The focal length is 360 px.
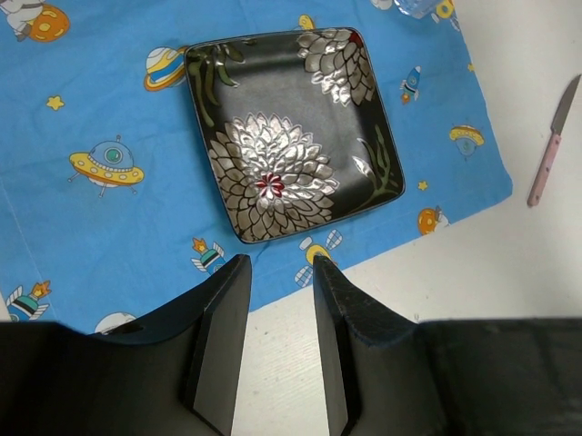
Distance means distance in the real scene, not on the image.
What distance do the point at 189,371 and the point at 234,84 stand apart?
0.318m

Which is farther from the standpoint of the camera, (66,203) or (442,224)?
(442,224)

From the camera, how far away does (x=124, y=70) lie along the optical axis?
0.317 metres

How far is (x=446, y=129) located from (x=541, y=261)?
0.227 metres

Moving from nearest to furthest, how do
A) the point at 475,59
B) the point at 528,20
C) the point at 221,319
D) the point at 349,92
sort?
the point at 221,319
the point at 349,92
the point at 475,59
the point at 528,20

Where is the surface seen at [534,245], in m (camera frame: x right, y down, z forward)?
(0.325, 0.031, 0.476)

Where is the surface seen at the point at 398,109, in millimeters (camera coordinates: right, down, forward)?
(123, -133, 414)

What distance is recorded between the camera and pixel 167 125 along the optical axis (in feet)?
1.066

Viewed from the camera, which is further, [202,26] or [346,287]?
[202,26]

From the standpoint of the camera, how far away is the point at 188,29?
33.9 cm

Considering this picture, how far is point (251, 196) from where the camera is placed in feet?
1.112

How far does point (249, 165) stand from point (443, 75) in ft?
0.926

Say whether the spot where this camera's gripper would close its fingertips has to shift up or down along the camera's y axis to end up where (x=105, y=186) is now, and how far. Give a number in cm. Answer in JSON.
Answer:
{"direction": "up", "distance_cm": 4.8}

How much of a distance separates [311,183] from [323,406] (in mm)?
227

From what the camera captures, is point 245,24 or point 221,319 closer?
point 221,319

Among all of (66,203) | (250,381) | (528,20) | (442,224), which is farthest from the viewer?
(528,20)

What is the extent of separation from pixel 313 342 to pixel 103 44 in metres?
0.343

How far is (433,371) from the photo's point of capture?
3.4 cm

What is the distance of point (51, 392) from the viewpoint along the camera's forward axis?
0.114 ft

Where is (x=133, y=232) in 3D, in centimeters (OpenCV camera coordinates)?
(-14.1, 0.8, 31.0)

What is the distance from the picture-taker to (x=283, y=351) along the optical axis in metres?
0.351

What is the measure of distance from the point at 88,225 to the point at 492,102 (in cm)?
49.7

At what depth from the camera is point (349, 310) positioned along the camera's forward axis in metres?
0.086

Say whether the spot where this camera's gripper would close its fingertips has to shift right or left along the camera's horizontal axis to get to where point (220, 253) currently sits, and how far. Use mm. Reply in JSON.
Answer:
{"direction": "left", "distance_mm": 63}

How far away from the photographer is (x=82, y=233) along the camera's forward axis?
0.297m

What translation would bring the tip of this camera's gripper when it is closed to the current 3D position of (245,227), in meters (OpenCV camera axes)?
(-0.037, -0.012, 0.175)

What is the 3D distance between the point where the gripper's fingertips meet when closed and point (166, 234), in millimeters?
202
